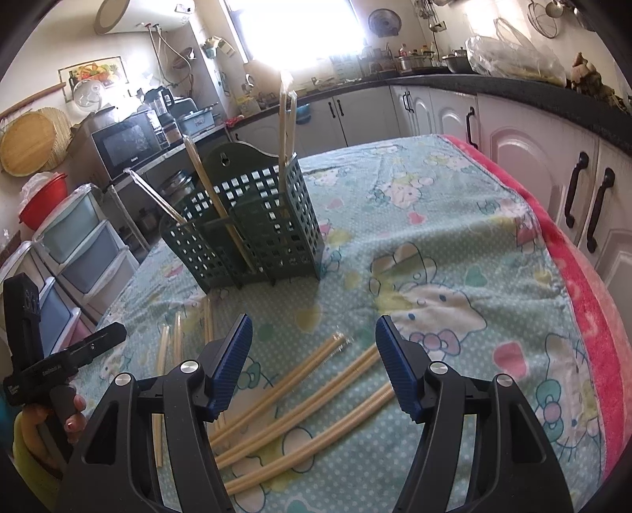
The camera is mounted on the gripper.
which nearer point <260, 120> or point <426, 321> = Point <426, 321>
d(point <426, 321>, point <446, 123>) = 0.799 metres
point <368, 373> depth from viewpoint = 0.166 metres
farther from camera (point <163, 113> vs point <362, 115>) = Point <362, 115>
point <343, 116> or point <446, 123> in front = Point <446, 123>
